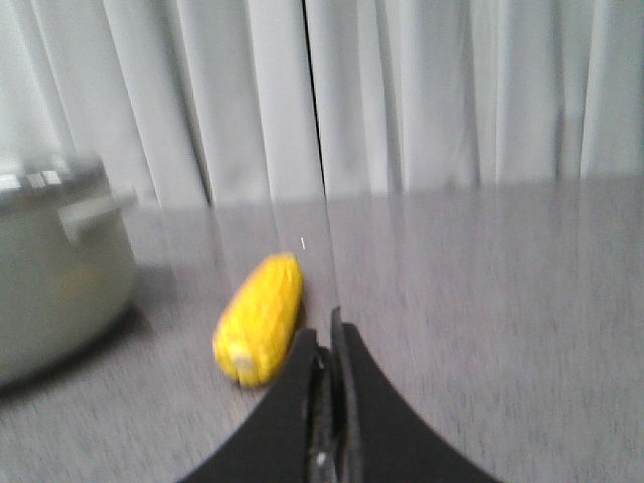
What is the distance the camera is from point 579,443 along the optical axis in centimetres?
27.5

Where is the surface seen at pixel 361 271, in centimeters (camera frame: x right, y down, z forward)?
(4.5, 4.4, 52.2)

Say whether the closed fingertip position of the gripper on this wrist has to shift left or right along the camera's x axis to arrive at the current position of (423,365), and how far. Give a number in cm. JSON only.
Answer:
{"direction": "right", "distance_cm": 7.2}

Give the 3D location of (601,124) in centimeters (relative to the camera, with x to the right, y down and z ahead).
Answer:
(40.7, -15.2, 72.1)

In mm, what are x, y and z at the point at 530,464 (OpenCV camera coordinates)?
(113, 125, 266)

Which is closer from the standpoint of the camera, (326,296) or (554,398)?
(554,398)

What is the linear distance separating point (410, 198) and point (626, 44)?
0.353 metres

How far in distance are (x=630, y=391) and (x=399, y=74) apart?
1.757ft

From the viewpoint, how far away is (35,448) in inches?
12.70

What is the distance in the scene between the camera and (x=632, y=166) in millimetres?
741

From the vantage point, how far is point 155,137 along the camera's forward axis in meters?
0.794

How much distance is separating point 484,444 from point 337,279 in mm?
249

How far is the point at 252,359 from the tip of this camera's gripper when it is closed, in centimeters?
23.7

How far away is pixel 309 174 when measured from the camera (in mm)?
797

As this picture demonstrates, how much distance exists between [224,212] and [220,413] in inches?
19.58

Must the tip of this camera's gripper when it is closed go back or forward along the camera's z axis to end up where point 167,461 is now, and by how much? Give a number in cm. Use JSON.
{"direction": "forward", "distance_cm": 18.2}

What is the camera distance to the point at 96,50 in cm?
76.1

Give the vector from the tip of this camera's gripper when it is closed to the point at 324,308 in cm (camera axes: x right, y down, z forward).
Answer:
(0.2, 4.0, 33.8)

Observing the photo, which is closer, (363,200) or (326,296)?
(326,296)

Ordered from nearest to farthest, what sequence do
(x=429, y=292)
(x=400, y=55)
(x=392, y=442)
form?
(x=392, y=442)
(x=429, y=292)
(x=400, y=55)

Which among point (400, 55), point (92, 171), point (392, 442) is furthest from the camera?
point (400, 55)

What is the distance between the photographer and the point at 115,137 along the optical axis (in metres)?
0.807

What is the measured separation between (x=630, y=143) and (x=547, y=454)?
2.021ft

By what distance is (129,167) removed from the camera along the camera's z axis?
82.4 centimetres

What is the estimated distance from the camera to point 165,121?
783 millimetres

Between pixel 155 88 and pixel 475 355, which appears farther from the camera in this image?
pixel 155 88

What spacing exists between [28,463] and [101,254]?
0.164m
